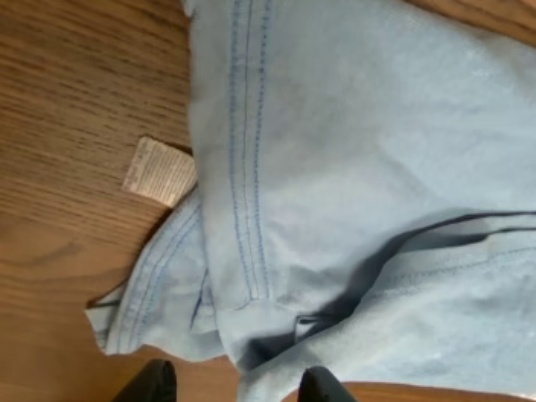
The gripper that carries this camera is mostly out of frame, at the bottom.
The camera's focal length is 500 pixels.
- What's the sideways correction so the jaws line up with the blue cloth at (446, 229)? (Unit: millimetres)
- Right 79 millimetres.
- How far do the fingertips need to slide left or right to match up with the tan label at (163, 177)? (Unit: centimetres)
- Left 3.0 centimetres.
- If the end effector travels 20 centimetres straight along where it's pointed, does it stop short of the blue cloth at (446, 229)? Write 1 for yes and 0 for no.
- 0
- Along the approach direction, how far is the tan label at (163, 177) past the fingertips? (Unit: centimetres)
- About 11.1 centimetres.
